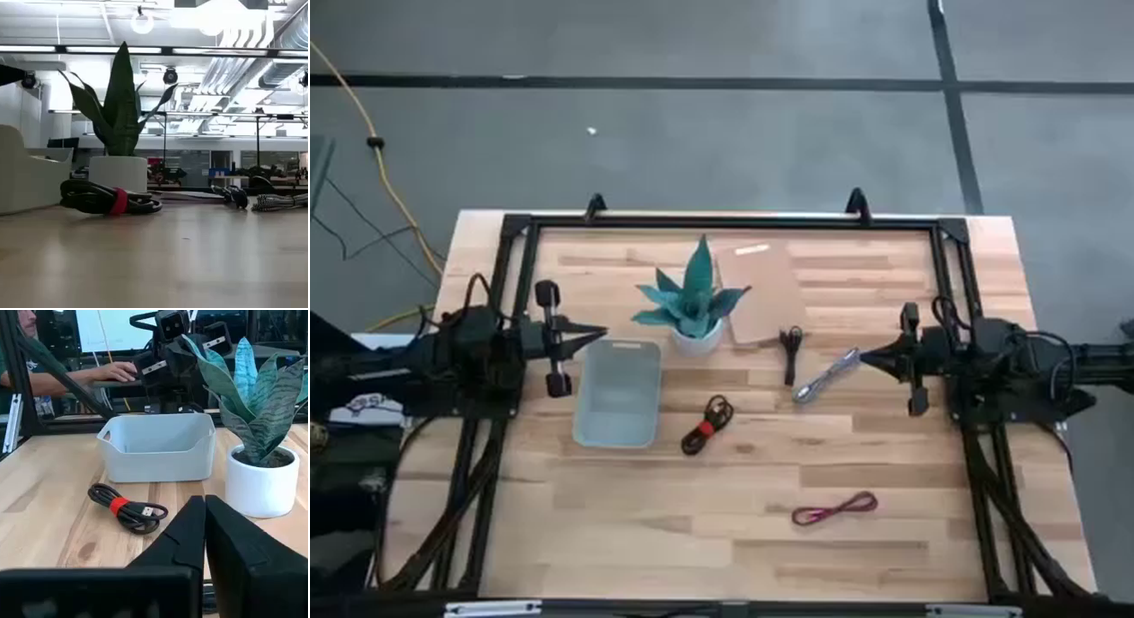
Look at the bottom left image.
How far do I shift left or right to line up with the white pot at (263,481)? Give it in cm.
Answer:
Probably 9.6cm to the right.
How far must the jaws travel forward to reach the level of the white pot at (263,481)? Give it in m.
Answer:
Approximately 0.239m.
